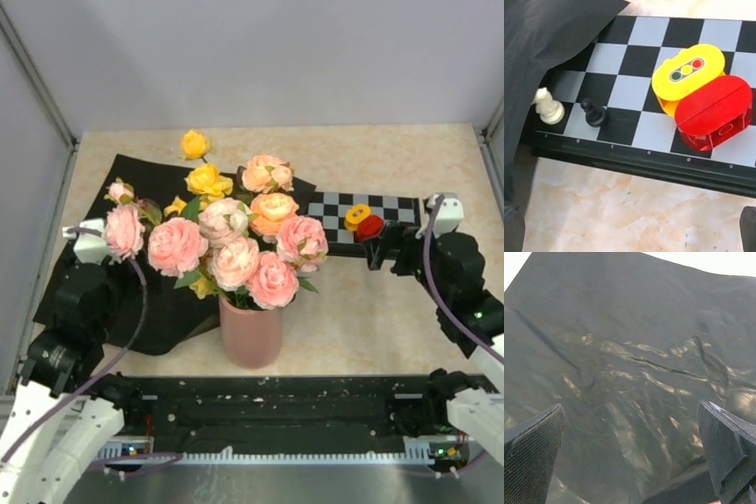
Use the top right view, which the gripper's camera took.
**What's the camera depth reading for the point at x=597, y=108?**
35.6 cm

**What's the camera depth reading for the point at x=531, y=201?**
38.7 cm

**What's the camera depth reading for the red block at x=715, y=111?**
29.5 cm

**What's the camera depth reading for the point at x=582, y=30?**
39.4 cm

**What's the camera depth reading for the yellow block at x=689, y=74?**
31.5 cm

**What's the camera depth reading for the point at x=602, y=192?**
36.9 cm

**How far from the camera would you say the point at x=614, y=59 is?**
38.6 cm

